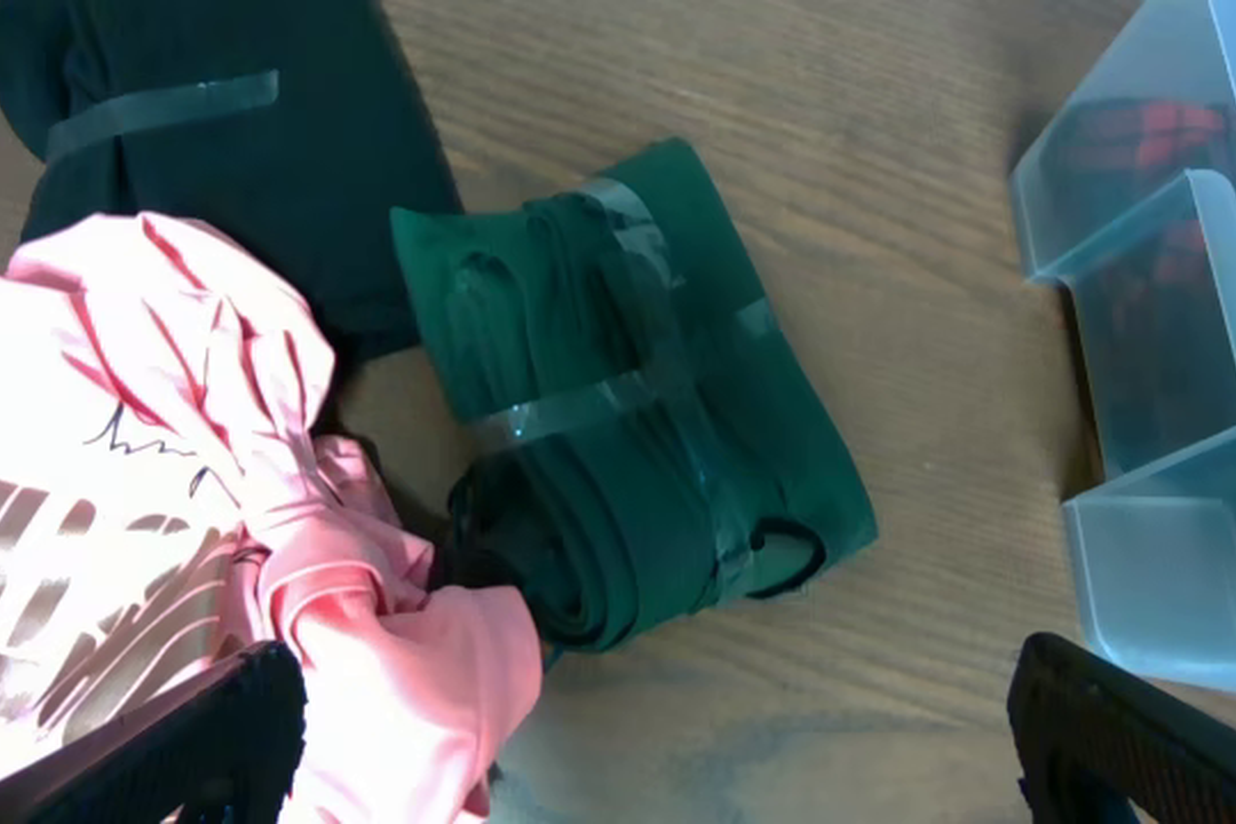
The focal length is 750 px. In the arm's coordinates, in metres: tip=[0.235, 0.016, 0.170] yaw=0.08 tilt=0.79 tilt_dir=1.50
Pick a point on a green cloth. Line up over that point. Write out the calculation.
Green cloth: at (603, 511)
Where the gripper would land: (558, 663)
Gap right in the image ≈ 0.010 m
Gap up in the image ≈ 0.045 m
Image right, in the arm's axes = (cos(yaw), sin(yaw)) = (cos(0.08), sin(0.08)) = (0.997, 0.080)
Image up, in the arm's axes = (-sin(yaw), cos(yaw)) = (-0.080, 0.997)
Move = gap right * image right + gap up * image up = 0.010 * (0.997, 0.080) + 0.045 * (-0.080, 0.997) = (0.006, 0.046) m
Target = tip + move = (0.235, 0.016) + (0.006, 0.046) = (0.241, 0.062) m
Distance to move = sqrt(0.006^2 + 0.046^2) = 0.046 m
Lined up already (within 0.02 m)? 0.046 >= 0.02, so no
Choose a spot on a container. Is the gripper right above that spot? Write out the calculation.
Container: at (1177, 227)
Where the gripper would land: (558, 663)
Gap right in the image ≈ 0.195 m
Gap up in the image ≈ 0.140 m
Image right, in the arm's axes = (cos(yaw), sin(yaw)) = (cos(0.08), sin(0.08)) = (0.997, 0.080)
Image up, in the arm's axes = (-sin(yaw), cos(yaw)) = (-0.080, 0.997)
Move = gap right * image right + gap up * image up = 0.195 * (0.997, 0.080) + 0.140 * (-0.080, 0.997) = (0.183, 0.155) m
Target = tip + move = (0.235, 0.016) + (0.183, 0.155) = (0.418, 0.171) m
Distance to move = sqrt(0.183^2 + 0.155^2) = 0.240 m
Lined up (within 0.02 m)? 0.240 >= 0.02, so no
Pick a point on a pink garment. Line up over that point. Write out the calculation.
Pink garment: at (140, 527)
Where the gripper would land: (558, 663)
Gap right in the image ≈ -0.128 m
Gap up in the image ≈ 0.037 m
Image right, in the arm's axes = (cos(yaw), sin(yaw)) = (cos(0.08), sin(0.08)) = (0.997, 0.080)
Image up, in the arm's axes = (-sin(yaw), cos(yaw)) = (-0.080, 0.997)
Move = gap right * image right + gap up * image up = -0.128 * (0.997, 0.080) + 0.037 * (-0.080, 0.997) = (-0.131, 0.027) m
Target = tip + move = (0.235, 0.016) + (-0.131, 0.027) = (0.104, 0.043) m
Distance to move = sqrt((-0.131)^2 + 0.027^2) = 0.134 m
Lined up already (within 0.02 m)? 0.134 >= 0.02, so no
